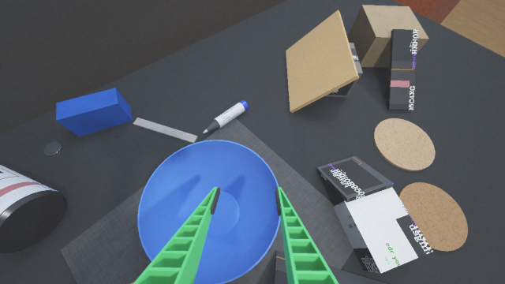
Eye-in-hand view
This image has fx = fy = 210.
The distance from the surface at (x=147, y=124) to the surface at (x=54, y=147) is 5.6 inches.
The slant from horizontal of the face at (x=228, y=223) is 0°.
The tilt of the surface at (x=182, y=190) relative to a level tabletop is 50°.
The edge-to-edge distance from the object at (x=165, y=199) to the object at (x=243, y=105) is 2.7 inches.
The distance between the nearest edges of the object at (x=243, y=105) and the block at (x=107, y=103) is 5.1 inches.
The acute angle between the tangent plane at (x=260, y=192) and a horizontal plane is 54°.
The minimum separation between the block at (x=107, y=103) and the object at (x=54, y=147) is 1.0 inches.
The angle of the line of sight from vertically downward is 28°.
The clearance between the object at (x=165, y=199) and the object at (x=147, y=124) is 2.6 inches.
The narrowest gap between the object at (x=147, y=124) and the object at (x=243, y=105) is 0.5 inches.
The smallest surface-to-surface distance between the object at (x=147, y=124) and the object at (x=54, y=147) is 4.4 inches.
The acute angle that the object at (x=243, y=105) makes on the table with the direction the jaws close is 43°.
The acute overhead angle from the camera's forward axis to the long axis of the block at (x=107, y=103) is 64°.
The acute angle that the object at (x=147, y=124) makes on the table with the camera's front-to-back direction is 75°.
